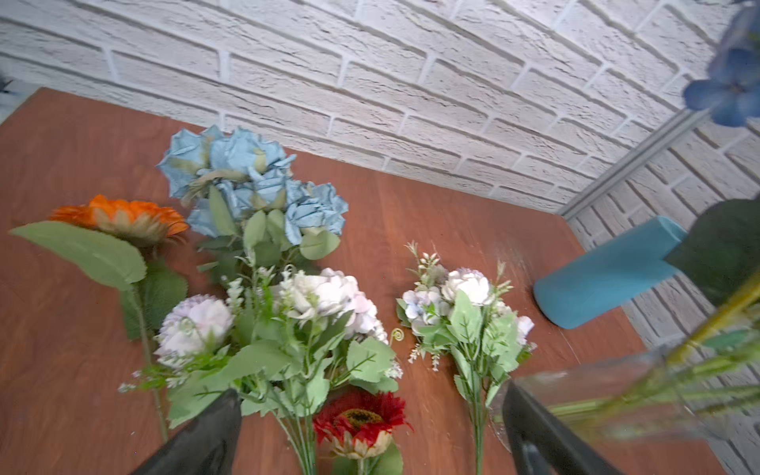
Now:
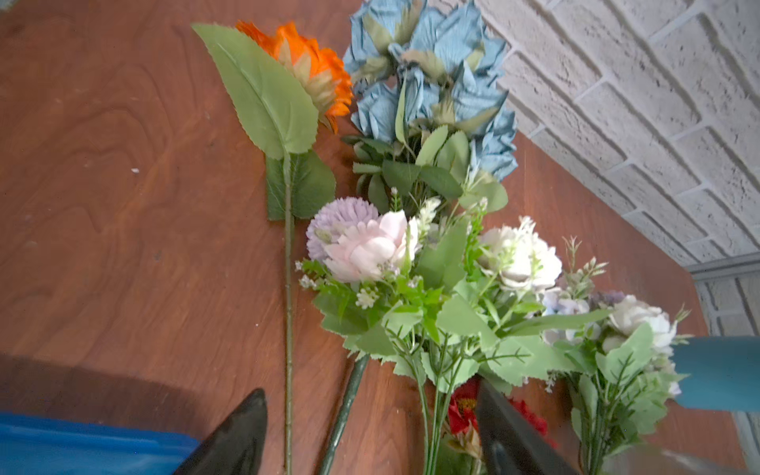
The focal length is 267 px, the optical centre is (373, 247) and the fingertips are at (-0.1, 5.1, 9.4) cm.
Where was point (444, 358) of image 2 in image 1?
[293, 389]
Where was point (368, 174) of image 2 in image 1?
[211, 269]
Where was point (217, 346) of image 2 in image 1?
[95, 467]
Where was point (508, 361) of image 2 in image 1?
[365, 365]
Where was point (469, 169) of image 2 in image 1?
[286, 235]
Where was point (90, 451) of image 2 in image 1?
out of view
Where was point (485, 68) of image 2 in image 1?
[273, 162]
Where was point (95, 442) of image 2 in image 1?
out of view
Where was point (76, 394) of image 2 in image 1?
out of view
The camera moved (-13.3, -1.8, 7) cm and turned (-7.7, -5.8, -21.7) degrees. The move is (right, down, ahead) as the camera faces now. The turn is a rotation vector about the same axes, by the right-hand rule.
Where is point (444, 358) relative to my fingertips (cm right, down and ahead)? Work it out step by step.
In image 1: (293, 389)
Lens distortion: small
Without the rotation = (293, 389) rotated by (7.7, 5.8, 21.7) degrees = (288, 312)
Disparity in x = 288 - 444 = -156 px
Pixels from centre = 288 - 373 = -85 px
Depth = (focal length * move right - pixels from centre * move ahead) / disparity = (267 * (-13.3) - (-85) * 7) / (-156) = (-3551.1 - (-595)) / (-156) = -2956.1 / (-156) = 18.9 cm
Right of the camera: about 5.1 cm
Down from the camera: about 7.4 cm
Offset = (right, down, depth) - fingertips = (5.1, 7.4, 18.9) - (-0.1, 5.1, 9.4) = (5.2, 2.3, 9.5) cm
Between the fingers? no
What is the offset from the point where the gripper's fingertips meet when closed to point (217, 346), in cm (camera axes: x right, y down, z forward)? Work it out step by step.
In image 1: (95, 467)
Lens distortion: small
Without the rotation = (95, 467) rotated by (7.7, 5.8, 21.7) degrees = (117, 305)
Disparity in x = 117 - 217 = -100 px
Pixels from centre = 117 - 373 = -256 px
Depth = (focal length * move right - pixels from centre * move ahead) / disparity = (267 * (-13.3) - (-256) * 7) / (-100) = (-3551.1 - (-1792)) / (-100) = -1759.1 / (-100) = 17.6 cm
Right of the camera: about -10.2 cm
Down from the camera: about 6.1 cm
Offset = (right, down, depth) - fingertips = (-10.2, 6.1, 17.6) - (-0.1, 5.1, 9.4) = (-10.1, 1.0, 8.2) cm
Between the fingers? no
